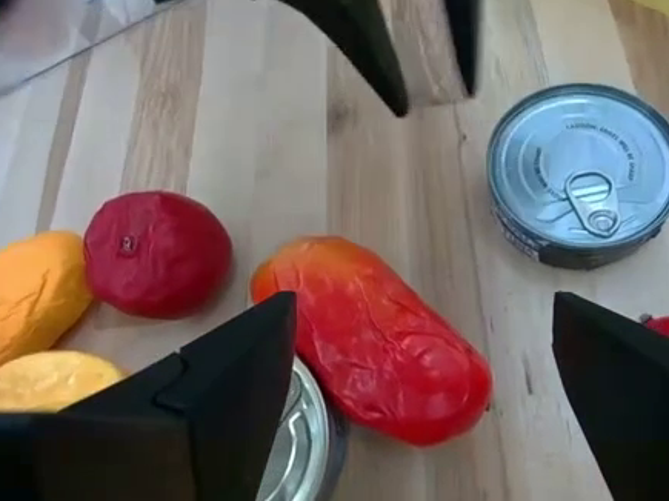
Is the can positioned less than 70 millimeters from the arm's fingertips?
nope
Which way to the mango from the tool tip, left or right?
Relative to the gripper, the mango is on the left.
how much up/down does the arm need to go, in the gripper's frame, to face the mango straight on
Measured in the wrist cam image, the mango's vertical distance from the end effector's aim line is 53 millimeters down.
